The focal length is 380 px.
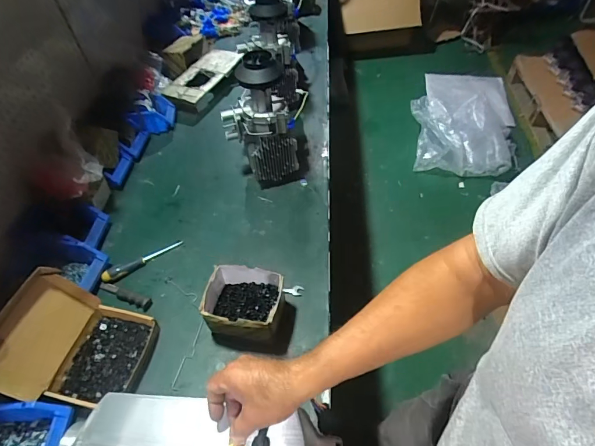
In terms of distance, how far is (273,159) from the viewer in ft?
3.171

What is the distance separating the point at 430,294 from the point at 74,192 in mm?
878

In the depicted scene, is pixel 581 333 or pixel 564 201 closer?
pixel 581 333

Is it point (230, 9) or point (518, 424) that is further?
point (230, 9)

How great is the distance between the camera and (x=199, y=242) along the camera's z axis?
0.919m

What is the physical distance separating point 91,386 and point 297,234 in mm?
527

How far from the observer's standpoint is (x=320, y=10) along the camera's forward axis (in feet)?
5.743

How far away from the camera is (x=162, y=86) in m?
1.325

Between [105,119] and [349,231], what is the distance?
1.116 m

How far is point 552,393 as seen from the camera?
217 millimetres

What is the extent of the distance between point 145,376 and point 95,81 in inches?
38.50

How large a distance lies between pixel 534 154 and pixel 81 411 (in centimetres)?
225.3

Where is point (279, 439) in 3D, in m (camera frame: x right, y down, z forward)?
(-0.024, 0.276, 0.480)

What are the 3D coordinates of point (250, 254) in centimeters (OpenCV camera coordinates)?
(-11.1, 7.5, 88.7)

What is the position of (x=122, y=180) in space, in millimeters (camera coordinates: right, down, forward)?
(-497, -120, 1062)

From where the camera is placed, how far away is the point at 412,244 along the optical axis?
177.8cm

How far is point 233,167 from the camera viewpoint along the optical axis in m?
1.120

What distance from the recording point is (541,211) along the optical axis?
28.7 centimetres

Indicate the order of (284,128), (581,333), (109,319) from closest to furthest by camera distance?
(581,333), (109,319), (284,128)

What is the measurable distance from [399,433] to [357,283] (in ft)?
3.172

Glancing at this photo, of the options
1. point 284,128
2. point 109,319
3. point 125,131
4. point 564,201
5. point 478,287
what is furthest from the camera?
point 125,131

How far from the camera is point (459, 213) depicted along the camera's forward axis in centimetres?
182.2

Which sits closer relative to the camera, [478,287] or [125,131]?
[478,287]
